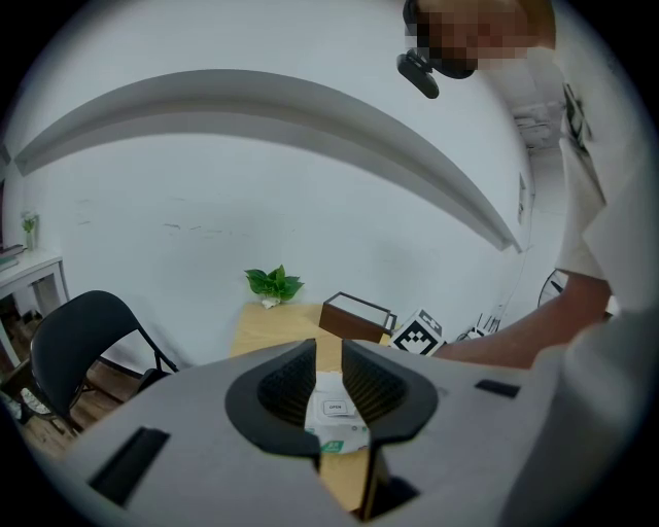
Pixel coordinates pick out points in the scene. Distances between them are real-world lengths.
I'd like to know the distance between the spot at pixel column 379, row 138 and the spot at pixel column 221, row 242. Tell me briefly.
Close to 759 millimeters.
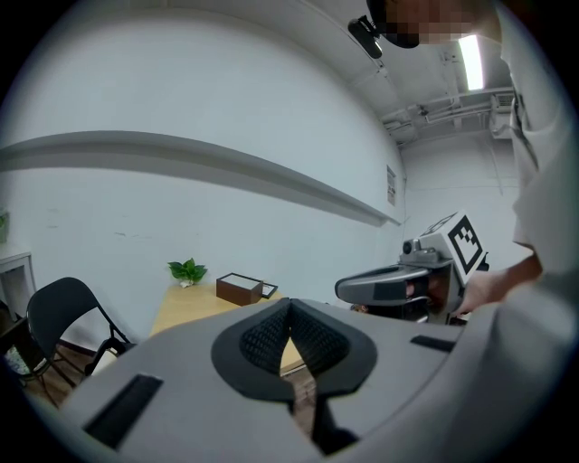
I'd like to know the distance between the spot at pixel column 327, row 127 and the spot at pixel column 393, row 159. Tell me briefly.
Close to 1848 millimeters.
